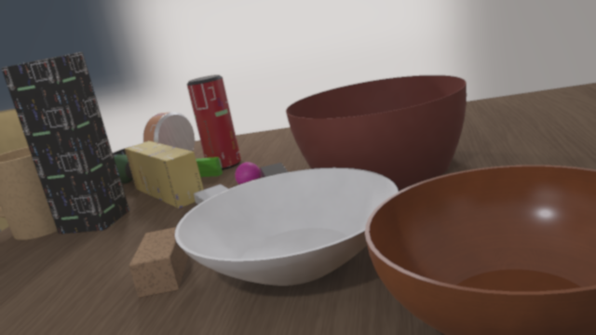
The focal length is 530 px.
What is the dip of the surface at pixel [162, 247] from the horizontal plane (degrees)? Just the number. 0
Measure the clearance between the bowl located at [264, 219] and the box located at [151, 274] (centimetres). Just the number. 1.8
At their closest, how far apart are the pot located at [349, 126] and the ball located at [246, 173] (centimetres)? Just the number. 6.2
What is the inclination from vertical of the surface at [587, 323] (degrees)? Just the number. 17
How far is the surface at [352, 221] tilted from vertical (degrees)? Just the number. 52
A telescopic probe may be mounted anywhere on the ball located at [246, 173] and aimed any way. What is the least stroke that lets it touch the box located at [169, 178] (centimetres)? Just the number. 4.2
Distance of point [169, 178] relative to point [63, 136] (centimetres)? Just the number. 12.6
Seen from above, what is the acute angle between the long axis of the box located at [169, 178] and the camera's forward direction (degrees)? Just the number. 34
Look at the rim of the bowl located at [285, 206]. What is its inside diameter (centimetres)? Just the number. 18.1
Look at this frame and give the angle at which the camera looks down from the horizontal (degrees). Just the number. 17
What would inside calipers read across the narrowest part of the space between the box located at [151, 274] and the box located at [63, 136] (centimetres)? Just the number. 14.3
